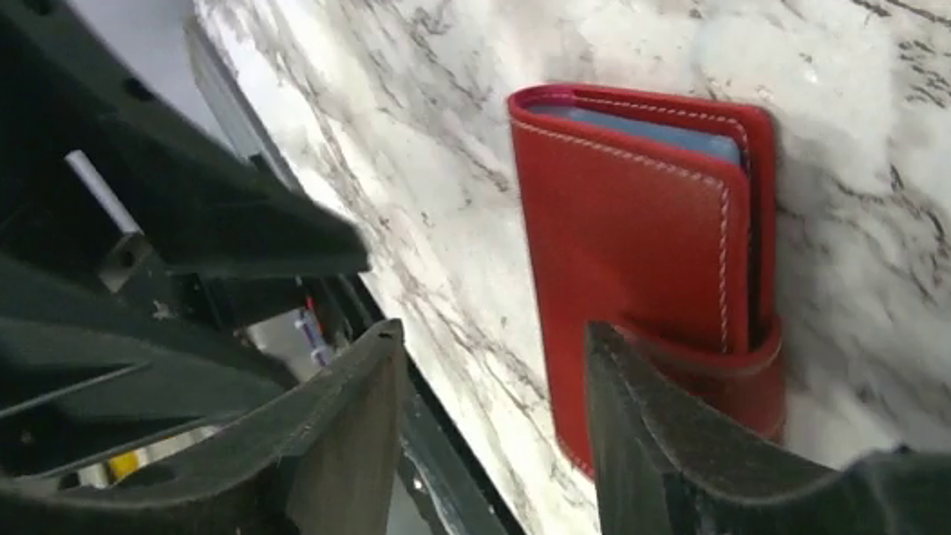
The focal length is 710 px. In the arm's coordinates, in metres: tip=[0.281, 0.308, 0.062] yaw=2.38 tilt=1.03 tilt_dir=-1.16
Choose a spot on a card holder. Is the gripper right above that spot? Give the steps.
Card holder: at (649, 228)
Spot straight below the gripper: (595, 293)
Error right in the image ≈ 0.015 m
Error up in the image ≈ 0.024 m
Image right, in the arm's axes = (cos(yaw), sin(yaw)) = (cos(2.38), sin(2.38)) = (-0.724, 0.690)
Image up, in the arm's axes = (-sin(yaw), cos(yaw)) = (-0.690, -0.724)
Move = error right × image right + error up × image up = 0.015 × (-0.724, 0.690) + 0.024 × (-0.690, -0.724) = (-0.027, -0.007) m
New position = tip + move = (0.281, 0.308) + (-0.027, -0.007) = (0.254, 0.301) m
Distance to move = √((-0.027)² + (-0.007)²) = 0.028 m
Lined up (within 0.02 m)? 0.028 ≥ 0.02, so no
